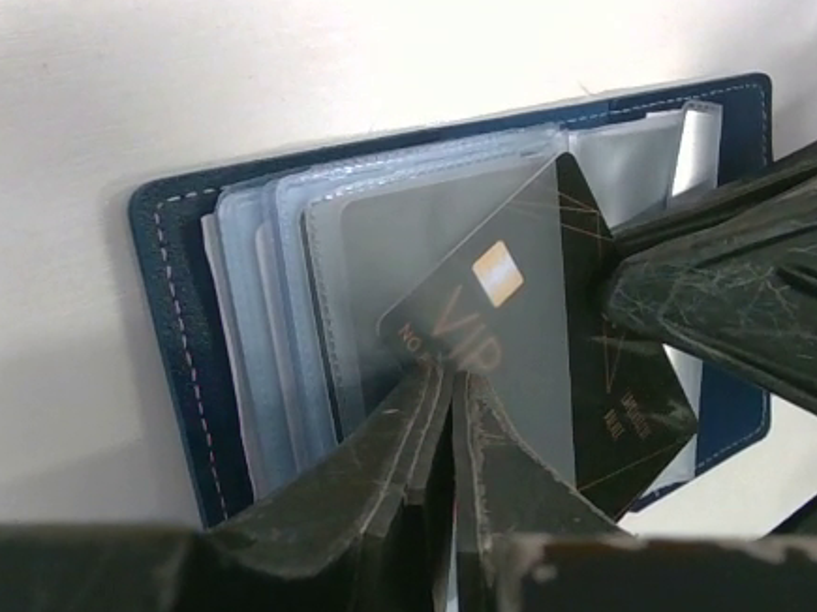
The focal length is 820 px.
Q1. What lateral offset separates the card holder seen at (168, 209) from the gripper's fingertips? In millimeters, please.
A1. 43mm to the left to line up with the card holder seen at (168, 209).

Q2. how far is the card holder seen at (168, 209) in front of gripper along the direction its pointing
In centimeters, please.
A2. That'd be 0.8cm.

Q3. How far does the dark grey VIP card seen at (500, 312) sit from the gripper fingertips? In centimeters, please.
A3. 1.8cm in a straight line.

